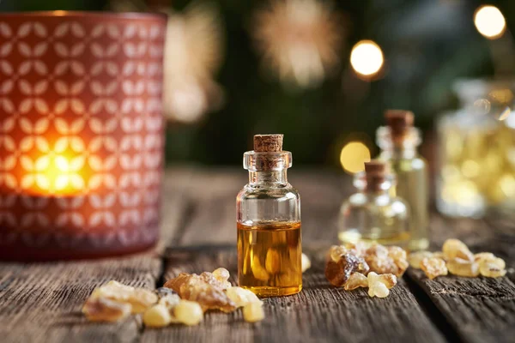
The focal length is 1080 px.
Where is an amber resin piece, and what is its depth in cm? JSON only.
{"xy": [202, 291], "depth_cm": 32.6}
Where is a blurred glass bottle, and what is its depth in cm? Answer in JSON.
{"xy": [408, 171], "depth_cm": 43.2}
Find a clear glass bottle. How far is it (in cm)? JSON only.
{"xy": [269, 222], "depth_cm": 34.8}
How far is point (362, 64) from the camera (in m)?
0.56
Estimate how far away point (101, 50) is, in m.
0.39
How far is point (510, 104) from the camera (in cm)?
49.0
